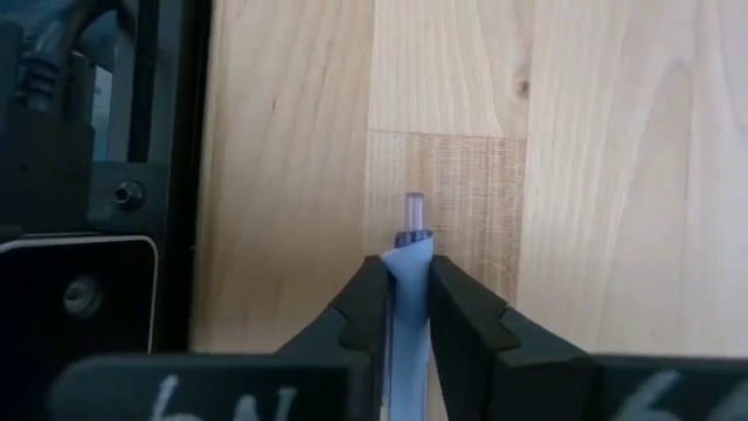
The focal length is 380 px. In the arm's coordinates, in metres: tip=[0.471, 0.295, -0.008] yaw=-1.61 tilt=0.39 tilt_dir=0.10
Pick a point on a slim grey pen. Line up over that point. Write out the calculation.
Slim grey pen: pixel (408, 263)
Spot straight below the gripper: (412, 275)
Gap right in the picture ≈ -0.002 m
Gap up in the picture ≈ 0.004 m
Picture right, in the arm's axes = (cos(yaw), sin(yaw)) = (cos(-1.61), sin(-1.61)) = (-0.039, -0.999)
Picture up, in the arm's axes = (-sin(yaw), cos(yaw)) = (0.999, -0.039)
Move = gap right * picture right + gap up * picture up = -0.002 * (-0.039, -0.999) + 0.004 * (0.999, -0.039) = (0.004, 0.002) m
New position = tip + move = (0.471, 0.295) + (0.004, 0.002) = (0.475, 0.297) m
Length of the move = sqrt(0.004^2 + 0.002^2) = 0.004 m
Lined up before the move (within 0.02 m)? 0.004 < 0.02, so yes
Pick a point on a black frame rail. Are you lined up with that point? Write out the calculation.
Black frame rail: pixel (164, 139)
Spot straight below the gripper: (412, 275)
Gap right in the picture ≈ -0.067 m
Gap up in the picture ≈ 0.036 m
Picture right, in the arm's axes = (cos(yaw), sin(yaw)) = (cos(-1.61), sin(-1.61)) = (-0.039, -0.999)
Picture up, in the arm's axes = (-sin(yaw), cos(yaw)) = (0.999, -0.039)
Move = gap right * picture right + gap up * picture up = -0.067 * (-0.039, -0.999) + 0.036 * (0.999, -0.039) = (0.039, 0.066) m
New position = tip + move = (0.471, 0.295) + (0.039, 0.066) = (0.510, 0.361) m
Length of the move = sqrt(0.039^2 + 0.066^2) = 0.077 m
Lined up (within 0.02 m)? 0.077 >= 0.02, so no
